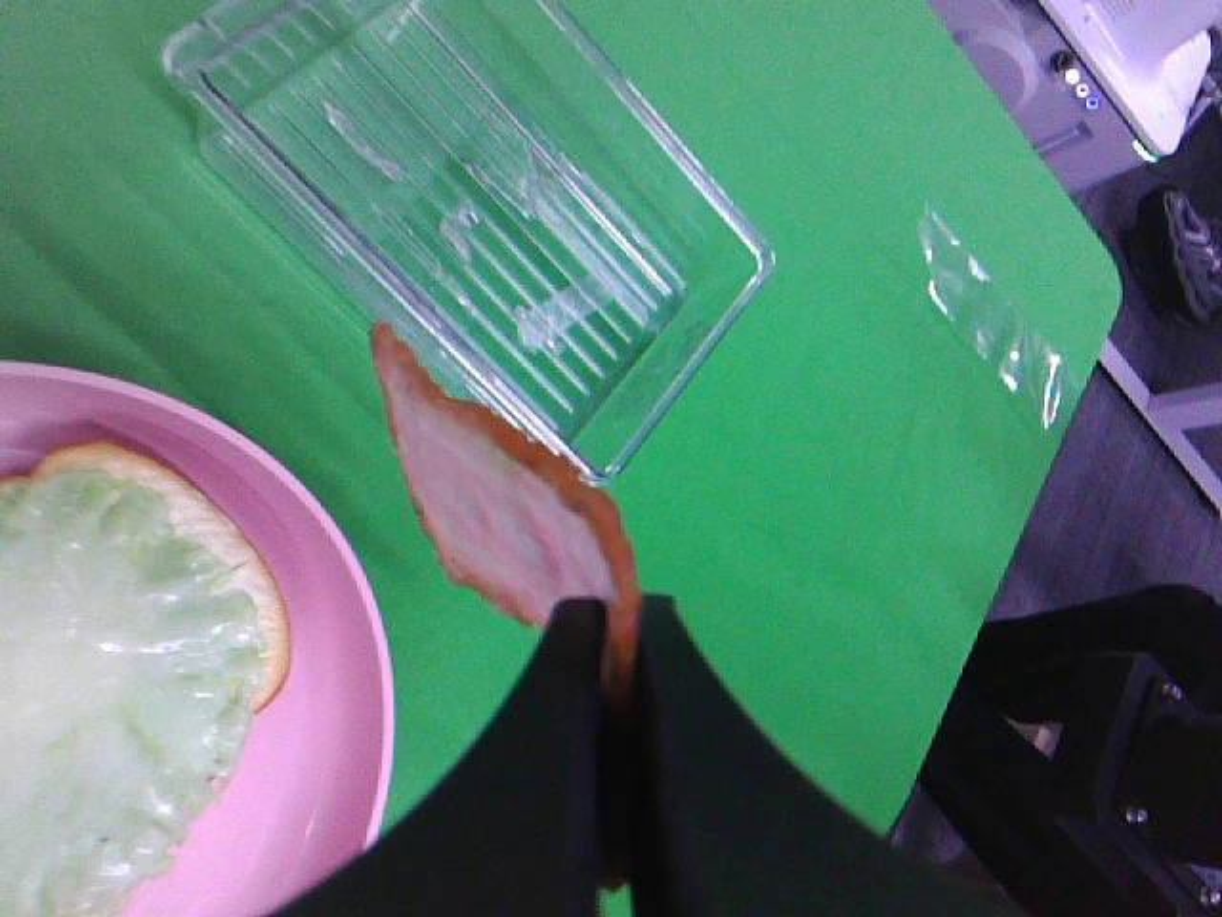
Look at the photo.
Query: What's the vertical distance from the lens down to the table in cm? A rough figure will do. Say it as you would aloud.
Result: Thirty-two centimetres
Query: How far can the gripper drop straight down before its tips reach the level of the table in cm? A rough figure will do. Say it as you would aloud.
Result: Twenty-two centimetres
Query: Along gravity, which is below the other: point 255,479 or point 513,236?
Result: Point 513,236
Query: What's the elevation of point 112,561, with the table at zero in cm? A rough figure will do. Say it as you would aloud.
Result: Three centimetres
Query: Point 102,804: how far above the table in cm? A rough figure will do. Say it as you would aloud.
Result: Three centimetres
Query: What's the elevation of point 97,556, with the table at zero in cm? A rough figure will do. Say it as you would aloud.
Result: Three centimetres
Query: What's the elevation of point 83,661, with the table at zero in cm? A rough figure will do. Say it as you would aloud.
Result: Three centimetres
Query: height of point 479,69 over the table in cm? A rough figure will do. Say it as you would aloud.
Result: Zero centimetres
